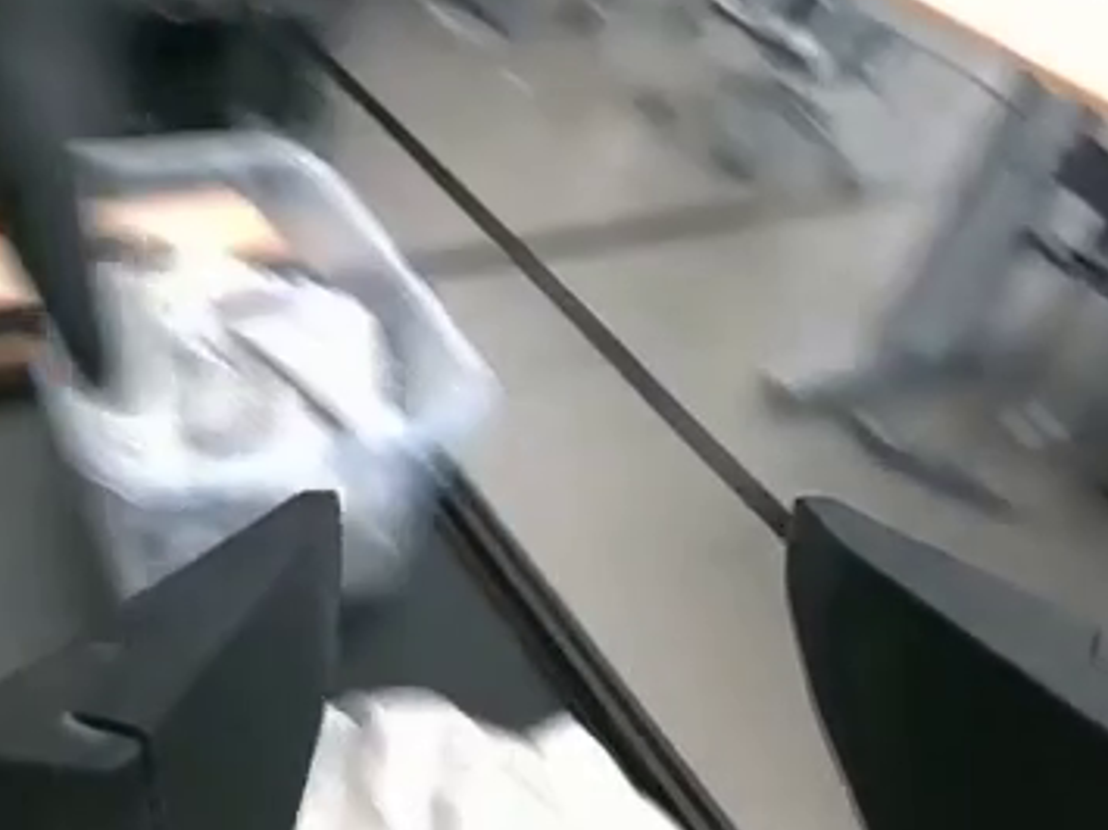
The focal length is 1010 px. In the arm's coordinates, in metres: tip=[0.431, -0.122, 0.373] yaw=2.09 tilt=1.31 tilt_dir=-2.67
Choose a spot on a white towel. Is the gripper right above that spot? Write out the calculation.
White towel: at (457, 819)
Going straight down, the gripper lands: below the image
Error right in the image ≈ 0.036 m
Error up in the image ≈ 0.150 m
Image right, in the arm's axes = (cos(yaw), sin(yaw)) = (cos(2.09), sin(2.09)) = (-0.496, 0.868)
Image up, in the arm's axes = (-sin(yaw), cos(yaw)) = (-0.868, -0.496)
Move = error right × image right + error up × image up = 0.036 × (-0.496, 0.868) + 0.150 × (-0.868, -0.496) = (-0.148, -0.043) m
New position = tip + move = (0.431, -0.122) + (-0.148, -0.043) = (0.283, -0.165) m
Length of the move = √((-0.148)² + (-0.043)²) = 0.154 m
Lined up (within 0.02 m)? 0.154 ≥ 0.02, so no
